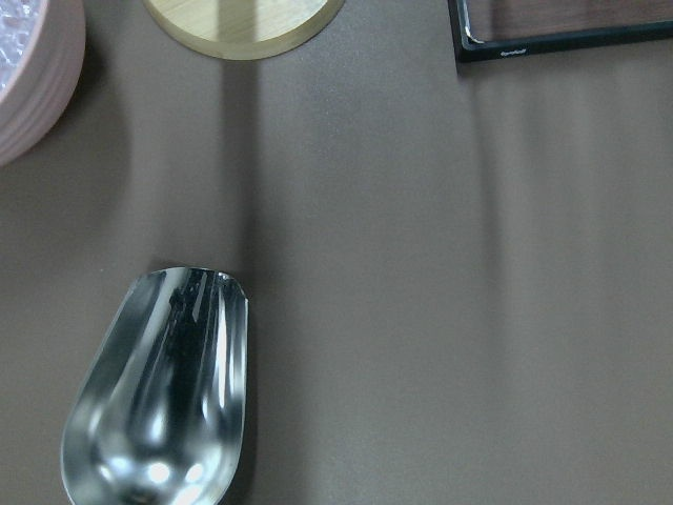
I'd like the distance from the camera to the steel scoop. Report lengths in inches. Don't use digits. Eleven inches
